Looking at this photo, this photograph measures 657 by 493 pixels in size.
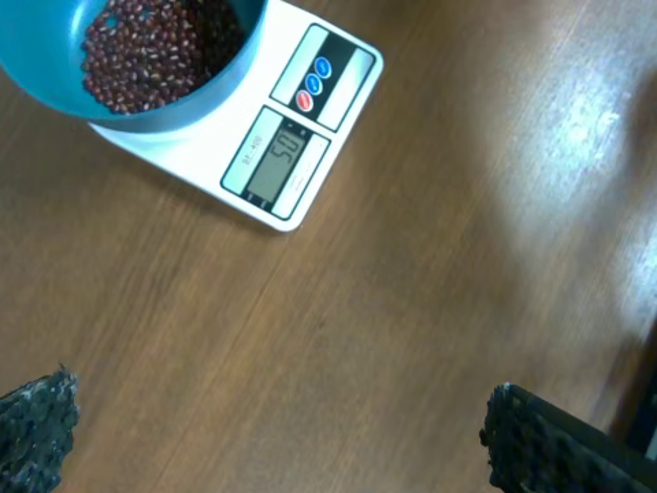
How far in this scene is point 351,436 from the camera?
0.304 meters

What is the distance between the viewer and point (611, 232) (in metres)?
0.335

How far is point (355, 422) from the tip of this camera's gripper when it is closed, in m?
0.229

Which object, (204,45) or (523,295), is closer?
(204,45)

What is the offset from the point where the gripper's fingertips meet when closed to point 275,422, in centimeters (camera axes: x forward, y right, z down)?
(20.8, -2.7, 8.7)

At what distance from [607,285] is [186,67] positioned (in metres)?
0.329

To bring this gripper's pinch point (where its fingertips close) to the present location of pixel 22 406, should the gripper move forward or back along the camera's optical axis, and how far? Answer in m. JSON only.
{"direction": "back", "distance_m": 0.022}

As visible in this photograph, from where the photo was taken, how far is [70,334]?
12.02 inches

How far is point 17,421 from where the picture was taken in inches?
2.79

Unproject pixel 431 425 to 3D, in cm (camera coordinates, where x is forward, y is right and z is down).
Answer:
(30.7, 6.9, 12.1)

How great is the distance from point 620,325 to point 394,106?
0.729ft

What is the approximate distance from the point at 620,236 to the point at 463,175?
0.388 feet

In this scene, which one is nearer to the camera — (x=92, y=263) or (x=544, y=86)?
(x=92, y=263)

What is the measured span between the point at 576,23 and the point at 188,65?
0.299 metres

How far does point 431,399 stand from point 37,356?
281mm

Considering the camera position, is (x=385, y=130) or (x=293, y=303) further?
(x=385, y=130)

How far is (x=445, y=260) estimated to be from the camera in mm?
326

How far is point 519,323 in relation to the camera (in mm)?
321

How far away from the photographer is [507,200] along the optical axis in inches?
13.20

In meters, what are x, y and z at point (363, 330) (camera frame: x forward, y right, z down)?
(0.315, 0.024, 0.059)

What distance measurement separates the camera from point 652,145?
1.138 ft

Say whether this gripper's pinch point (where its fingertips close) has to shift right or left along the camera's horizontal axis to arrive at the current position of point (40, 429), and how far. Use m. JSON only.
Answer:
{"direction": "left", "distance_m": 0.044}

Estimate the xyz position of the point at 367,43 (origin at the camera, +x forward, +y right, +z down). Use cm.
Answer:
(35.1, 3.0, -15.9)

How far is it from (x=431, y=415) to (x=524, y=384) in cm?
6.7

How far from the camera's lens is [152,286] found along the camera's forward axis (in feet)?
1.029

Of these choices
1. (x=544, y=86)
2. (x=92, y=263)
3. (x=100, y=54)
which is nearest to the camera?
(x=100, y=54)

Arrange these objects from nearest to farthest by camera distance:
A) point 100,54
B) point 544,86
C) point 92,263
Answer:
1. point 100,54
2. point 92,263
3. point 544,86
